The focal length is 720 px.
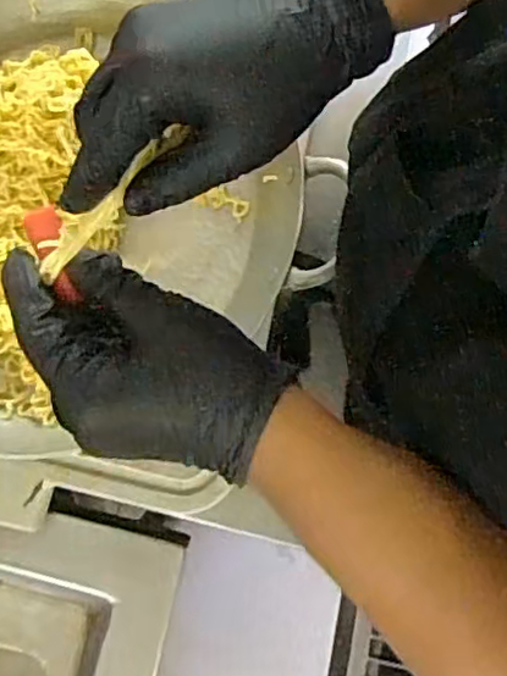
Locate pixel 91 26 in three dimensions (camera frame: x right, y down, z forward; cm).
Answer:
(-12.6, -23.8, 51.1)

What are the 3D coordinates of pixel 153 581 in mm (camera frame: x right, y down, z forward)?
(-68, 155, 547)

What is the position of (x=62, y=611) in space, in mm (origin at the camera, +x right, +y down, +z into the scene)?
(-128, 173, 547)

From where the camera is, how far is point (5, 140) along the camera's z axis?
458mm

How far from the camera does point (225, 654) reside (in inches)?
57.20

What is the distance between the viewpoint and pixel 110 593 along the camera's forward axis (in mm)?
542

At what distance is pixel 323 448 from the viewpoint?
12.25 inches

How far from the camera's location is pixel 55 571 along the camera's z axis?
54.3 centimetres

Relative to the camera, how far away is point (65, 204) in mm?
304

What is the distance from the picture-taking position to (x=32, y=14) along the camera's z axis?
19.51 inches

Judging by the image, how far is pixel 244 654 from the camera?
1.458 metres

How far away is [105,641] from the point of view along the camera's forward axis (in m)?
0.546
